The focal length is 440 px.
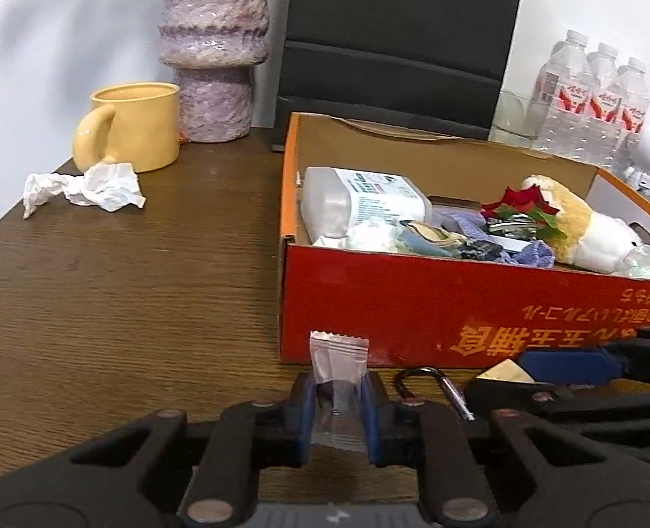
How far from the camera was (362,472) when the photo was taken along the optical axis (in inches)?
6.61

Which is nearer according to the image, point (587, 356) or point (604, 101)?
point (587, 356)

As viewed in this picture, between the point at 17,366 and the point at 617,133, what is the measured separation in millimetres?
758

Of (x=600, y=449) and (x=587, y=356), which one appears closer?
(x=600, y=449)

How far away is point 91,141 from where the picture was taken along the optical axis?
0.336 meters

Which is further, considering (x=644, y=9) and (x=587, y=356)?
(x=644, y=9)

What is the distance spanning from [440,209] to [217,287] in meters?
0.218

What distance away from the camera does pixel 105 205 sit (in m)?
0.324

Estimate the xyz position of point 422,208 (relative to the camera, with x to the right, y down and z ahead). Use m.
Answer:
(0.069, -0.040, 0.304)

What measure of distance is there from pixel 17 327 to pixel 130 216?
0.143 meters

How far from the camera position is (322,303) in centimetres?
19.1

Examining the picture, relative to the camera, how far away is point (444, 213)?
35.8 cm

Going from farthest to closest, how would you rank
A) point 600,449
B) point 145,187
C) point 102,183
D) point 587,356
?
point 145,187
point 102,183
point 587,356
point 600,449

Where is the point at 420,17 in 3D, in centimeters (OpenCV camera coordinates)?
(10.3, -27.4, 41.8)

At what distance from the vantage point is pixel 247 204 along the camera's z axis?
36.7 centimetres

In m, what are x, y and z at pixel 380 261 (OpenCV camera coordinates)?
(0.023, -0.001, 0.178)

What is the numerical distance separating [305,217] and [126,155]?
0.210 m

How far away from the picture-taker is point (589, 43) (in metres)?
0.517

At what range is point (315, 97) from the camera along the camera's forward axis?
1.518 feet

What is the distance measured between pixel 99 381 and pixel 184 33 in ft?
1.250

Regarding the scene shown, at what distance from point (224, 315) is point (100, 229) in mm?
146

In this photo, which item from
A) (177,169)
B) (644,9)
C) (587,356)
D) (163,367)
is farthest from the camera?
(644,9)

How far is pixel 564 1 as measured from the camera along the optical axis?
48.6 cm
